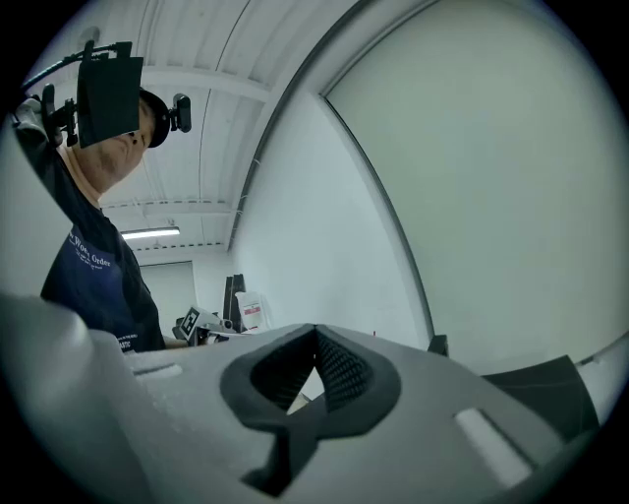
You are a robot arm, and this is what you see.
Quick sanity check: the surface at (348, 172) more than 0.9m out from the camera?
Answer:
No.
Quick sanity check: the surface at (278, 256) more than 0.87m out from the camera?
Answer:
Yes.
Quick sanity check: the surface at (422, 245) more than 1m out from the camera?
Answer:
No.
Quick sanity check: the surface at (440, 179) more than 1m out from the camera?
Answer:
No.
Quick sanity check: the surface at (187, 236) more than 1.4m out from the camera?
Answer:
Yes.
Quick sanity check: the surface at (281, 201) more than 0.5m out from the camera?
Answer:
Yes.
